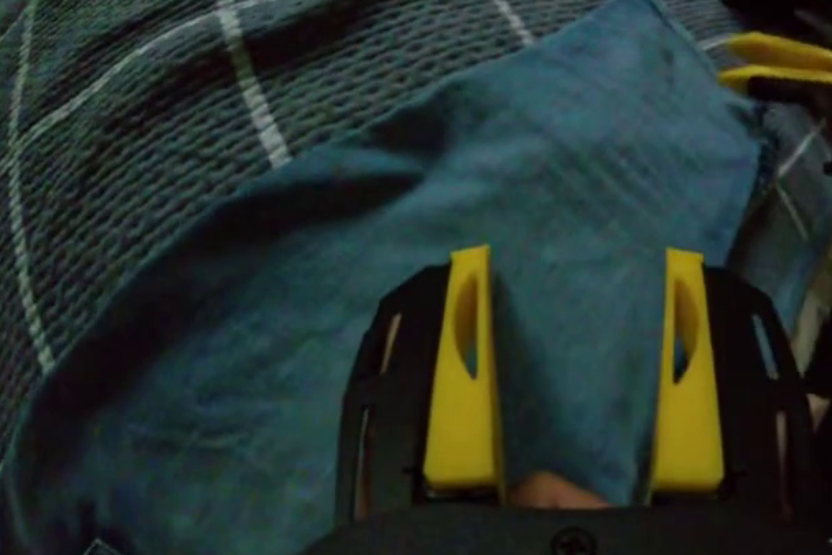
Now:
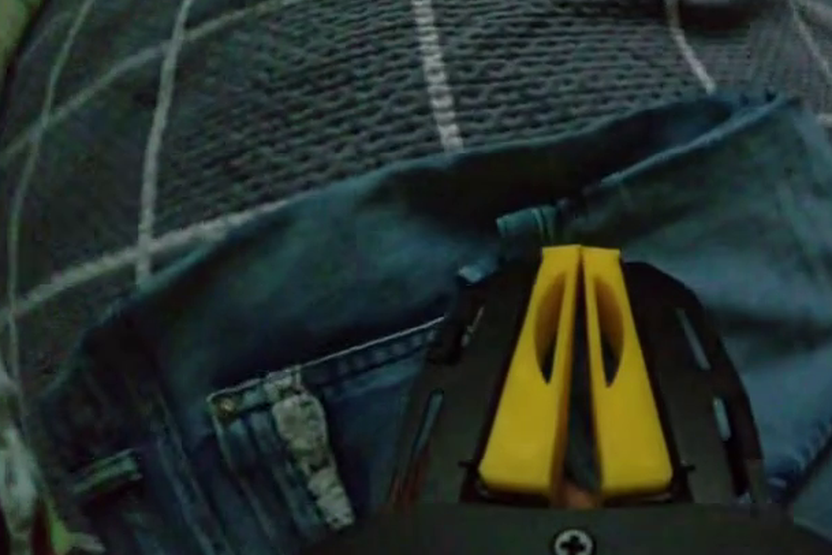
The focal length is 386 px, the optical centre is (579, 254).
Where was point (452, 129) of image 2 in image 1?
[49, 358]
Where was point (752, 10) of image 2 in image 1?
out of view
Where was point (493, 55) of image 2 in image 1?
[58, 249]
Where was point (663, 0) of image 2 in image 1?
[231, 49]
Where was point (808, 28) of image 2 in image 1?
out of view
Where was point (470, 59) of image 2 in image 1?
[44, 265]
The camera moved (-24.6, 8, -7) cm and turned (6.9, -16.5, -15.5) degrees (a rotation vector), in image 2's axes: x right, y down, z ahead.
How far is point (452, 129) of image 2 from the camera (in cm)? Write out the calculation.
Same point in image 1: (49, 358)
Lens distortion: too large to triangulate
Depth ≈ 25.4 cm
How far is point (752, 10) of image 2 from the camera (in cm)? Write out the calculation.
Same point in image 1: out of view, so can't triangulate
Depth ≈ 40.8 cm
